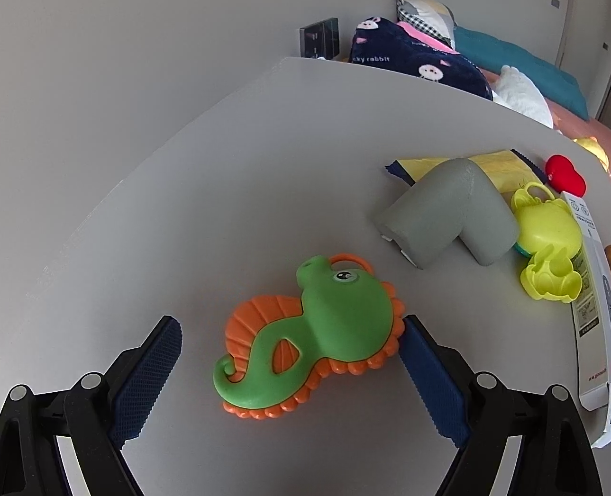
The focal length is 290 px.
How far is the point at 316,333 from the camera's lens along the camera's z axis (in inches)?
3.85

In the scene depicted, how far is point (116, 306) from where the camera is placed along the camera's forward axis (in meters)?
0.13

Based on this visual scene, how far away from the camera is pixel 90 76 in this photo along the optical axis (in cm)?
12.8

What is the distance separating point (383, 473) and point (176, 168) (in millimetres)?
223

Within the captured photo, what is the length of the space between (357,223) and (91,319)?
0.16 meters

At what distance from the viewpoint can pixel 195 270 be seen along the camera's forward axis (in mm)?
142

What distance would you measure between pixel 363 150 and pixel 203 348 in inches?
6.66

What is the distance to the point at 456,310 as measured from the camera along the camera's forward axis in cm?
12.7

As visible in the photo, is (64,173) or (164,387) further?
(64,173)

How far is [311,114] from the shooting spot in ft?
0.79

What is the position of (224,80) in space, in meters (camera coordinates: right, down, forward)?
(-0.083, -0.177, 0.264)

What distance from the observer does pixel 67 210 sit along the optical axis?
15.0cm

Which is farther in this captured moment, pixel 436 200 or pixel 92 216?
pixel 92 216

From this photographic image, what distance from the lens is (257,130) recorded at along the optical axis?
0.22m

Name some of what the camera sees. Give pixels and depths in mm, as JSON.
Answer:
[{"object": "grey table", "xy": [242, 183], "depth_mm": 183}]

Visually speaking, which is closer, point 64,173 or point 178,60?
point 64,173

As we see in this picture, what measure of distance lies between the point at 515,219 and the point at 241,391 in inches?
6.10

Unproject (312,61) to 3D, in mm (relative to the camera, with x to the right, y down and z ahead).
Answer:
(13, -257, 345)
